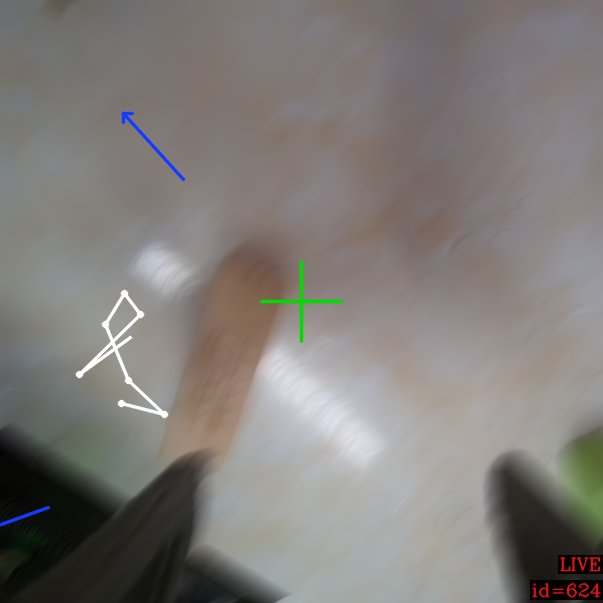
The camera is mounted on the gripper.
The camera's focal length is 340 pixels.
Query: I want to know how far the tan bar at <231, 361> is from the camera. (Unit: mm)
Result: 123 millimeters
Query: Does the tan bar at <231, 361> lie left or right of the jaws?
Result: left
